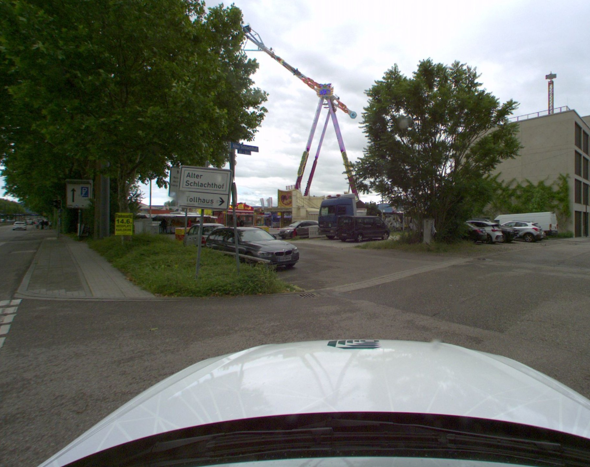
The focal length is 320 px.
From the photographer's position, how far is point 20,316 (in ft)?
19.6

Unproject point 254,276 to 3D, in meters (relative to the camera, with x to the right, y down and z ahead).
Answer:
(-0.88, 1.02, 7.92)

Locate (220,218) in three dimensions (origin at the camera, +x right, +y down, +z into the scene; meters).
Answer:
(-8.99, -1.92, 42.49)

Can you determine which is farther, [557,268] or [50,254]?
[50,254]

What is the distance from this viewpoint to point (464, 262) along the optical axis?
10.7 meters

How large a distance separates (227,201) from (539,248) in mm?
17569

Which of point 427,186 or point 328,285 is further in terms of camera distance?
point 427,186

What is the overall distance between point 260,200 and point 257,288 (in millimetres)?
67529

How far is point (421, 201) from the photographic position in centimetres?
1586

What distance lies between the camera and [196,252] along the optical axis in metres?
10.6

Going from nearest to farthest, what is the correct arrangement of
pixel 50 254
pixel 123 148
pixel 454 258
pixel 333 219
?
pixel 454 258, pixel 123 148, pixel 50 254, pixel 333 219

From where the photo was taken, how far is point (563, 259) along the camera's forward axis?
34.7 ft

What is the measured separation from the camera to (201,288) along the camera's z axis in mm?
7794

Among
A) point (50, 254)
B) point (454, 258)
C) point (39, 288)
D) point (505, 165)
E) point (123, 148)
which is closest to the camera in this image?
point (39, 288)

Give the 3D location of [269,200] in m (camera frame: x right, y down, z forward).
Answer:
(-5.33, -7.75, 75.33)

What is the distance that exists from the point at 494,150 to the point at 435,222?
15.4 ft

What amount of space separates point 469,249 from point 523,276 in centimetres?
773

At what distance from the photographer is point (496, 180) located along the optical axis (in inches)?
1475

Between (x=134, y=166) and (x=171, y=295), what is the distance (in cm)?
943

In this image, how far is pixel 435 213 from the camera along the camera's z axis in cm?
1628

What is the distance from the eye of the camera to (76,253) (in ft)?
53.0

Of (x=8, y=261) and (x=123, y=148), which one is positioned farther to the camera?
(x=8, y=261)

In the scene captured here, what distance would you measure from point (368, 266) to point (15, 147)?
36.1 metres
